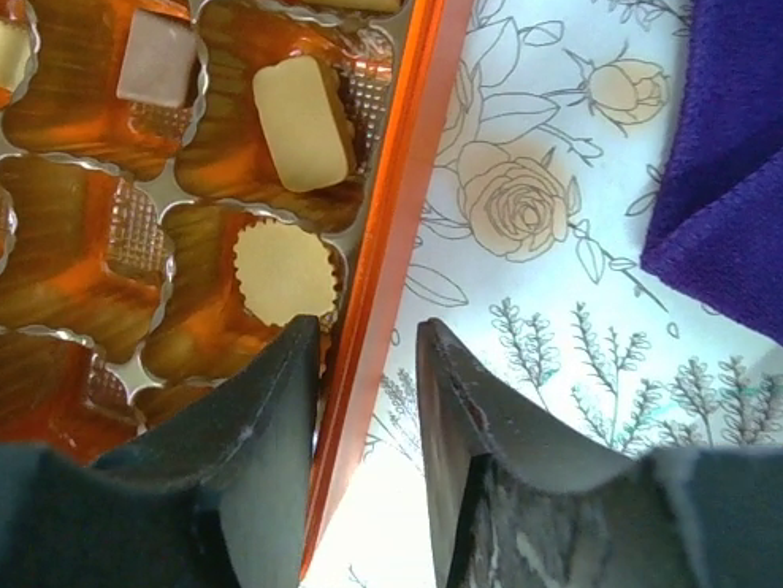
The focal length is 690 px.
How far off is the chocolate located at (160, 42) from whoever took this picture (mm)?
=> Roughly 154 millimetres.
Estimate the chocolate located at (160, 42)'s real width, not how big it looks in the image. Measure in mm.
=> Roughly 16 millimetres.
